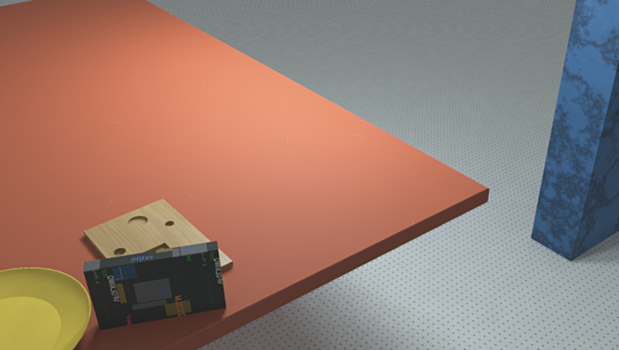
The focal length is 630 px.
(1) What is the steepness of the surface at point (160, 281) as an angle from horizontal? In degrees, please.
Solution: 90
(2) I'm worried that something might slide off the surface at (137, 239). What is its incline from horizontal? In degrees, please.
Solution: 0
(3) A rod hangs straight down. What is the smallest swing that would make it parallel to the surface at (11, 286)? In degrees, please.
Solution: 70
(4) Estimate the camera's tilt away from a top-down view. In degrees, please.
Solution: 58
